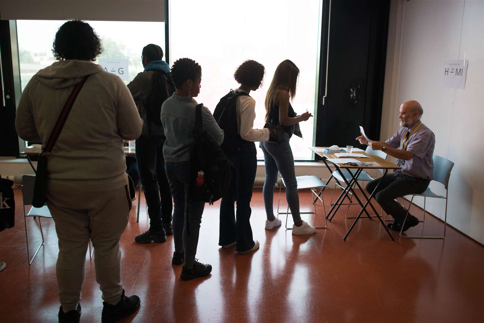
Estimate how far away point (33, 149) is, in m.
3.54
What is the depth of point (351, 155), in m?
3.57
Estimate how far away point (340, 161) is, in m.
3.30
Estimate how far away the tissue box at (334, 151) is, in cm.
379.1
